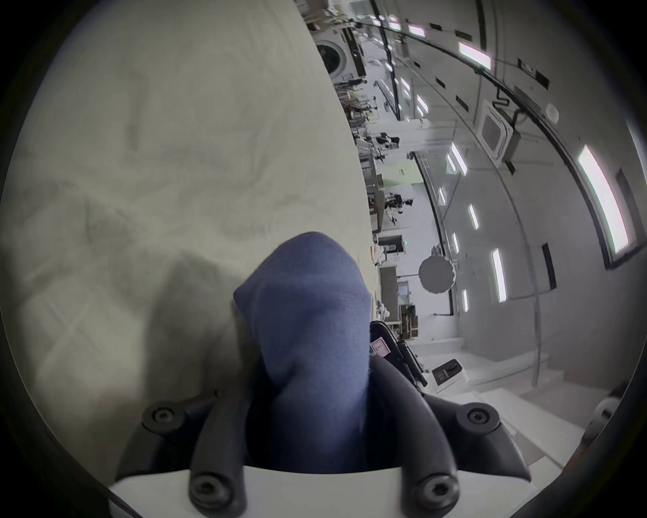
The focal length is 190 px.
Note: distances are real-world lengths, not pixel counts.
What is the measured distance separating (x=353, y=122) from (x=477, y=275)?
27.681ft

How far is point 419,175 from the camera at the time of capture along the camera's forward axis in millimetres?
5026

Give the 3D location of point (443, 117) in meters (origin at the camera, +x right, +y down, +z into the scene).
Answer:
(4.896, -5.816, 5.393)

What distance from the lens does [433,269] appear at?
3610 mm

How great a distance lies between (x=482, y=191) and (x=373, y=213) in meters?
7.09

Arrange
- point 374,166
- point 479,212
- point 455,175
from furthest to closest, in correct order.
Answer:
point 455,175 → point 479,212 → point 374,166

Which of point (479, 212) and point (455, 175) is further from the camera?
point (455, 175)

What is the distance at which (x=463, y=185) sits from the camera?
7100mm

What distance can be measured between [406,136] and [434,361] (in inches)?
400.08

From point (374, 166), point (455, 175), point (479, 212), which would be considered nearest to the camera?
point (374, 166)

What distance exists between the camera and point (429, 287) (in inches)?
141.97

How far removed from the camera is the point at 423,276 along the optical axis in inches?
146.49

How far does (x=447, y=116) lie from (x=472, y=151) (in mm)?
1850

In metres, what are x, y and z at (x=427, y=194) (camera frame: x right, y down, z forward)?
(5.912, -3.703, 9.478)

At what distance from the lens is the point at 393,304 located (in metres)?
3.67

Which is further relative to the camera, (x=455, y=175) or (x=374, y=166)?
(x=455, y=175)

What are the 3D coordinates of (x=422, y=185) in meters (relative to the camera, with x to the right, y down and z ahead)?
(5.732, -4.295, 9.726)

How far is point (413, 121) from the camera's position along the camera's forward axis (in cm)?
557.9

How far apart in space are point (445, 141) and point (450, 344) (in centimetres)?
941.7

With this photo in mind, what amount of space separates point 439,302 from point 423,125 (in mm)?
8647

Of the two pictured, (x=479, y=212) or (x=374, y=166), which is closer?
(x=374, y=166)

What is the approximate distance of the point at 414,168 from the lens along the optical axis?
5.21 m

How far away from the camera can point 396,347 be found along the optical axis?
0.655 ft
